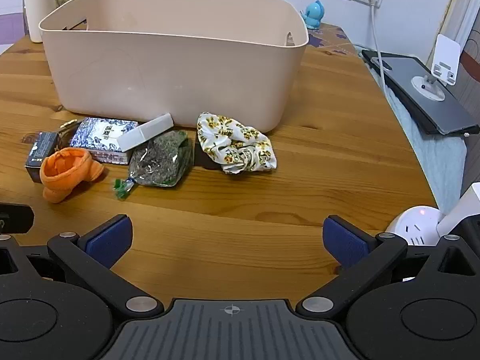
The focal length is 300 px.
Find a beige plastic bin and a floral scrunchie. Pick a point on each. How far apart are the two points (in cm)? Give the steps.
Beige plastic bin: at (174, 60), depth ≈ 25.9 cm
Floral scrunchie: at (238, 148), depth ≈ 27.2 cm
Offset across the image ≈ 9.8 cm
Depth offset = 27.2 − 25.9 = 1.3 cm
Total distance = √(offset across the image² + depth offset²) = √(9.8² + 1.3²) = 9.9 cm
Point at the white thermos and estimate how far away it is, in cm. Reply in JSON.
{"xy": [38, 4], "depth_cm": 42.1}
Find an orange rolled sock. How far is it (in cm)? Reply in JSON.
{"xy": [68, 172], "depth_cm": 23.5}
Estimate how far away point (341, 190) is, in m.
0.295
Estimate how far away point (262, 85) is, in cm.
28.0
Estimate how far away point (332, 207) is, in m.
0.277
